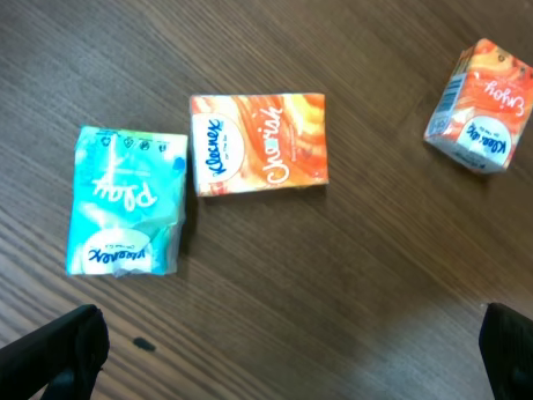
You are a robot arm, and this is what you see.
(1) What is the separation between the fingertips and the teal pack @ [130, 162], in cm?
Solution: It measures 11.9 centimetres.
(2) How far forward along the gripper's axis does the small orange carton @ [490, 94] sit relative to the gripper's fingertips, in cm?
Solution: Approx. 17.0 centimetres.
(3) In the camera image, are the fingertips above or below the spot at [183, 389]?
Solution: In the camera image, the fingertips are above the spot at [183, 389].
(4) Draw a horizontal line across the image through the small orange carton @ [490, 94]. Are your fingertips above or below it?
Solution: In the image, the fingertips are below the small orange carton @ [490, 94].
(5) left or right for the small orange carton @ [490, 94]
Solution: Pretty sure it's right.
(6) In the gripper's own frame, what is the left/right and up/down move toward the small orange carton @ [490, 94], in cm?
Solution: Go 12.5 centimetres to the right and 2.4 centimetres up.
